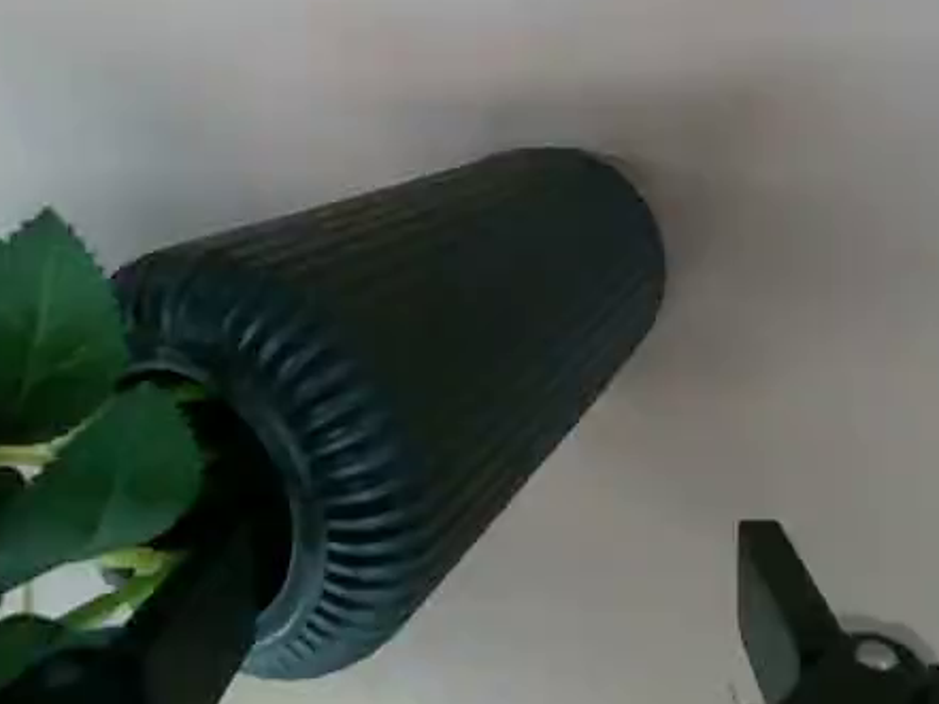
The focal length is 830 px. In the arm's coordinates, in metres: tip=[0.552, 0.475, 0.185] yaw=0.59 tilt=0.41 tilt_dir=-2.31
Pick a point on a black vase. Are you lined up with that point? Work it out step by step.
Black vase: pixel (409, 341)
Going straight down, the gripper lands at: (704, 294)
Error right in the image ≈ -0.022 m
Error up in the image ≈ 0.032 m (as if seen from straight overhead; perspective puts the point's pixel below the landing spot)
Image right, in the arm's axes = (cos(yaw), sin(yaw)) = (cos(0.59), sin(0.59)) = (0.831, 0.556)
Image up, in the arm's axes = (-sin(yaw), cos(yaw)) = (-0.556, 0.831)
Move = error right * image right + error up * image up = -0.022 * (0.831, 0.556) + 0.032 * (-0.556, 0.831) = (-0.036, 0.014) m
Goal = tip + move = (0.552, 0.475) + (-0.036, 0.014) = (0.516, 0.489) m
Length of the move = sqrt((-0.036)^2 + 0.014^2) = 0.039 m
Lined up (within 0.02 m)? 0.039 >= 0.02, so no
